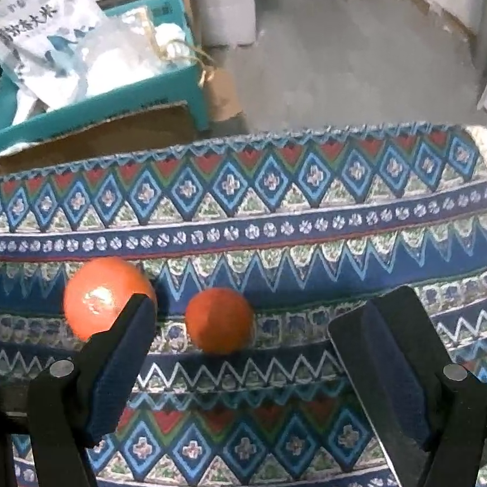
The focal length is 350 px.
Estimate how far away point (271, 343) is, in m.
0.237
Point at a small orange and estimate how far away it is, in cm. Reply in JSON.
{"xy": [219, 316], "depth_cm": 21.0}
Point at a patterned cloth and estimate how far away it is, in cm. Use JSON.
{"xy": [247, 463], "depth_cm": 18.8}
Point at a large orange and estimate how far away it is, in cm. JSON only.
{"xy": [101, 289], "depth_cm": 20.9}
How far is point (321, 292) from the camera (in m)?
0.253
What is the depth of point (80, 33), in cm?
47.0
